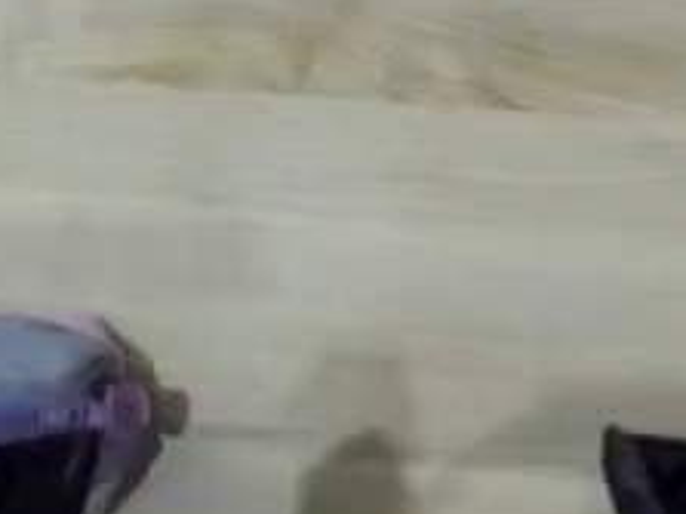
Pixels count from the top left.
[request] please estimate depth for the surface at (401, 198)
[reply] Approx. 435 millimetres
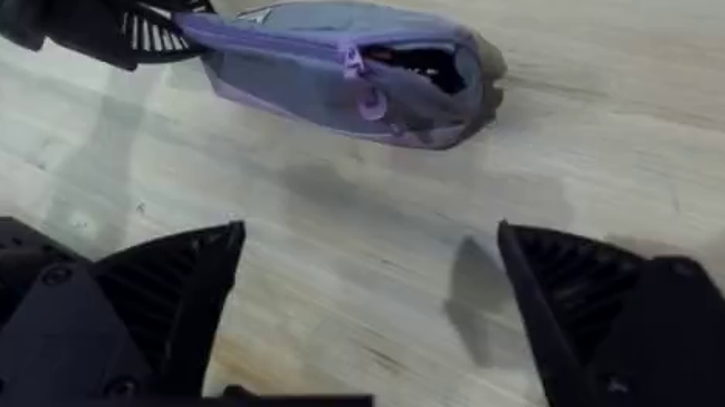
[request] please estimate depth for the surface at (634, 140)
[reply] Approx. 327 millimetres
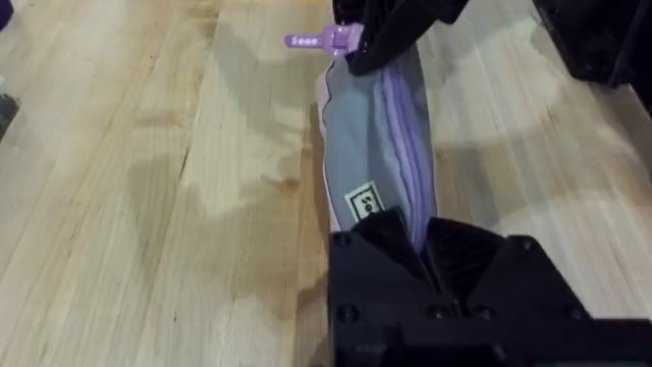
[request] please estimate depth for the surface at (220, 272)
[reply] Approx. 250 millimetres
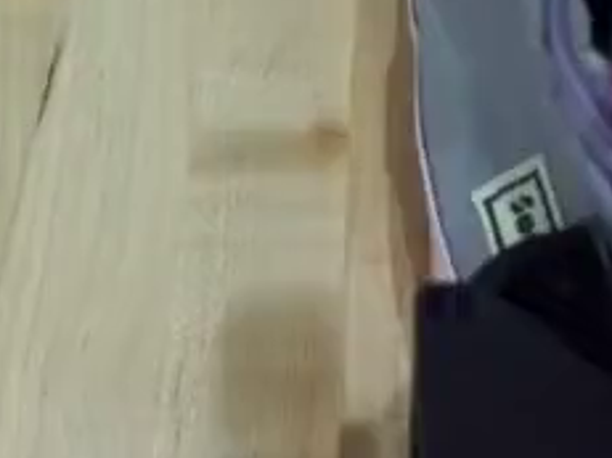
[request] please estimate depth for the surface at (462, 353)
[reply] Approx. 149 millimetres
